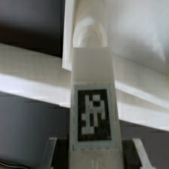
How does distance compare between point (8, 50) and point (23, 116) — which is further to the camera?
point (23, 116)

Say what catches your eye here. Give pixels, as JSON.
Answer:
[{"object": "gripped leg", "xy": [93, 98]}]

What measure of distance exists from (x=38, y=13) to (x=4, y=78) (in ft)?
0.209

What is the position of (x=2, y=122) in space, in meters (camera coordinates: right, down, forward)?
(-0.182, 0.049, 0.261)

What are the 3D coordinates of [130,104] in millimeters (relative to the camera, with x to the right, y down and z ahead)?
(56, 15, 151)

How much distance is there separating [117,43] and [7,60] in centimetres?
14.1

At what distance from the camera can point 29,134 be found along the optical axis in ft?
0.901

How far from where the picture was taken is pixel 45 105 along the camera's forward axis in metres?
0.221

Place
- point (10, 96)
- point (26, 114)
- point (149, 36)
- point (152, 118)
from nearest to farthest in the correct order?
1. point (149, 36)
2. point (152, 118)
3. point (10, 96)
4. point (26, 114)

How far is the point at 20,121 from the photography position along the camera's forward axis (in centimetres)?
25.4

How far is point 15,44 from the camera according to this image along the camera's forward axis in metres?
0.164

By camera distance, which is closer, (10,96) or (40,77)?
(40,77)

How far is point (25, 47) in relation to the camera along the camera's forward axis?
6.47 inches

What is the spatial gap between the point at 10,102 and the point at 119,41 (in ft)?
0.674

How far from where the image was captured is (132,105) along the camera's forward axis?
0.151 meters

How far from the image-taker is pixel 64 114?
0.227 meters

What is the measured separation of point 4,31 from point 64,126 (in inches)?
5.54

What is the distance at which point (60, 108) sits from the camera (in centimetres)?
22.1
